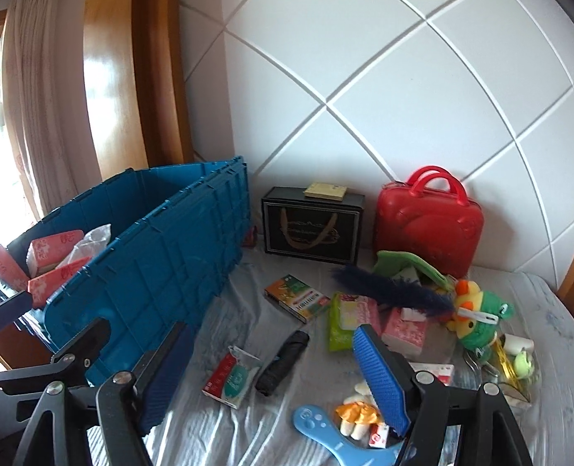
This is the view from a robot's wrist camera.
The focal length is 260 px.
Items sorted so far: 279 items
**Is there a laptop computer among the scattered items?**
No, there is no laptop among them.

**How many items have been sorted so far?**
So far, 279 items have been sorted.

**depth check: the red-green packet seen at column 230, row 376 beyond the spot seen at column 344, row 320? Return a boolean.**
false

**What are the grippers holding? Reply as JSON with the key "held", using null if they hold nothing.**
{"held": null}

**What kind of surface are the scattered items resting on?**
They are resting on a pale, slightly wrinkled covering that looks like a sheet.

